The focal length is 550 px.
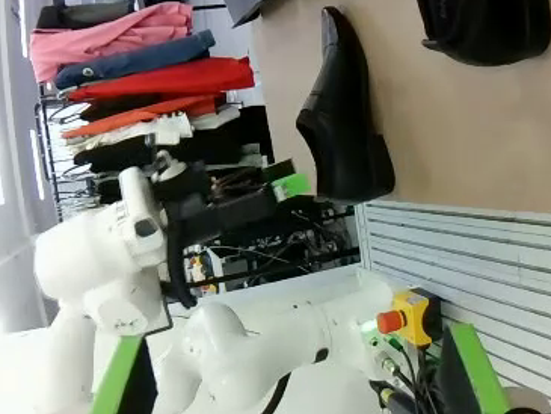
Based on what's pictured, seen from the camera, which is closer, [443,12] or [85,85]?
[443,12]

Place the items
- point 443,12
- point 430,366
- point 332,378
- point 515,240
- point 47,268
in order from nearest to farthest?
point 443,12
point 47,268
point 515,240
point 430,366
point 332,378

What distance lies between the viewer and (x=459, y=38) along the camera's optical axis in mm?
367

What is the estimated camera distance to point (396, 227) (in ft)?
3.312

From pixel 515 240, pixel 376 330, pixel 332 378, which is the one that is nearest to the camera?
pixel 515 240

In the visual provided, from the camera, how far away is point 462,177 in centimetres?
54.8

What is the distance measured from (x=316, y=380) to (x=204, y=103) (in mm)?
1289

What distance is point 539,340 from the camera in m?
0.660

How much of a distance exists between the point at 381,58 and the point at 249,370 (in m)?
0.552

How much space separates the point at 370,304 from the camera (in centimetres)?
102.5

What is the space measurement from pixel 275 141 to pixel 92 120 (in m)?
1.231

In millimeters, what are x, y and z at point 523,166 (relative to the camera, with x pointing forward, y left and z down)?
(454, -220, -34)

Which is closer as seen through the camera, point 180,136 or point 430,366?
point 430,366

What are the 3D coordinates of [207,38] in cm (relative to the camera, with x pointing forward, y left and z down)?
(211.8, 27.6, -67.4)

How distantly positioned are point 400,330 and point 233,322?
0.314 metres

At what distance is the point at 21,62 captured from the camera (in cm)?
598.8

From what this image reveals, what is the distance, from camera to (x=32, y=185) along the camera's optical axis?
6117 millimetres

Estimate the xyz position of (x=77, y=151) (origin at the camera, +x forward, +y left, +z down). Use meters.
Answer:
(2.067, 0.784, -0.213)

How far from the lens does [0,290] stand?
4.683m

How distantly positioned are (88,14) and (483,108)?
7.127 feet

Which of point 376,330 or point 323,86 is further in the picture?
point 376,330

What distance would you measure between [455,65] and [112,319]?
1.516ft

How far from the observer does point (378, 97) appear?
2.259 feet
